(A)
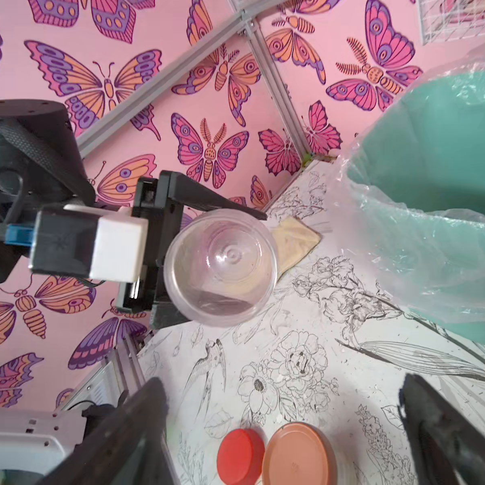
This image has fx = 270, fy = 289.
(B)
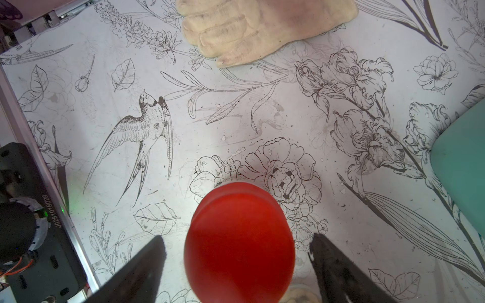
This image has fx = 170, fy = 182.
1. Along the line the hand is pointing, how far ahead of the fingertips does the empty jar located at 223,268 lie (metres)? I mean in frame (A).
0.086 meters.
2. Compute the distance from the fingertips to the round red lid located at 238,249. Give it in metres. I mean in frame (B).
0.002 meters.
